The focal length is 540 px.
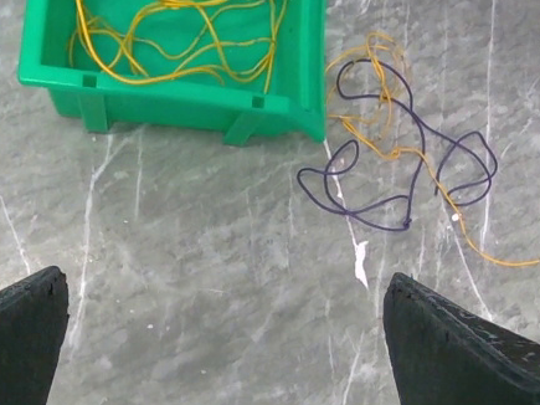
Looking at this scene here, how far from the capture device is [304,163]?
38.0 centimetres

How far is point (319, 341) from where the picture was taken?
14.21 inches

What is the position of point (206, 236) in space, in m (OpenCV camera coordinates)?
(-0.042, 0.023, 0.353)

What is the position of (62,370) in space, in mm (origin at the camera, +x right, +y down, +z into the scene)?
(-126, 102, 317)

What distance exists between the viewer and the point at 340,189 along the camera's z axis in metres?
0.383

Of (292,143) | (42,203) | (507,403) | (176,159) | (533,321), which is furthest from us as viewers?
(533,321)

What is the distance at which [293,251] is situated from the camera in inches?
14.43

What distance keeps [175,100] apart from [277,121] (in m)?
0.067

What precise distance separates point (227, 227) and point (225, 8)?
6.03 inches

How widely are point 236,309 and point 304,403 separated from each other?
0.077 metres

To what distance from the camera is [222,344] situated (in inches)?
13.54

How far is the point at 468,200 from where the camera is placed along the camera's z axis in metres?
0.409

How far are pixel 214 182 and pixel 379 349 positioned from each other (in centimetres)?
16.2

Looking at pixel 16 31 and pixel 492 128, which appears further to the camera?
pixel 492 128

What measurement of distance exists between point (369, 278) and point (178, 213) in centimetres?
14.0

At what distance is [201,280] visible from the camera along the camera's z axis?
1.140ft

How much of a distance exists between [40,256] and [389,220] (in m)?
0.237

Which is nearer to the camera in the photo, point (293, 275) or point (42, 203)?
point (42, 203)

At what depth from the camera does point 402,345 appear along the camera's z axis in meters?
0.131

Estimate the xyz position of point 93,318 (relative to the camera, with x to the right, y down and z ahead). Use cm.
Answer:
(-10.9, 7.2, 32.6)

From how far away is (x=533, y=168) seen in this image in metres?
0.428

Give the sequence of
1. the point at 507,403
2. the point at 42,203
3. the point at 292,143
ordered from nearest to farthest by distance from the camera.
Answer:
the point at 507,403 < the point at 42,203 < the point at 292,143

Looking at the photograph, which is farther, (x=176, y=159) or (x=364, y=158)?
(x=364, y=158)
